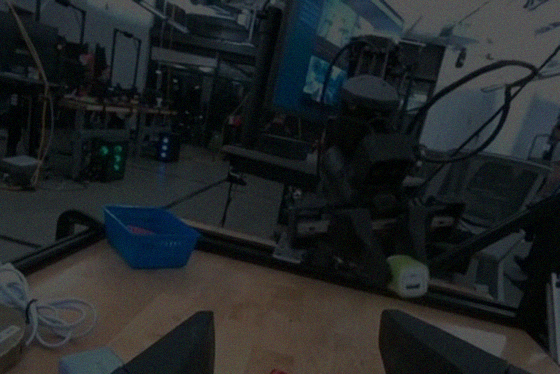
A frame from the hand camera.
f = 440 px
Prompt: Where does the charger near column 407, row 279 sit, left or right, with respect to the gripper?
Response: Right, I think.

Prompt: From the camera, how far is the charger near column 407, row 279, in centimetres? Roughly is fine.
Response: 38cm from the camera.

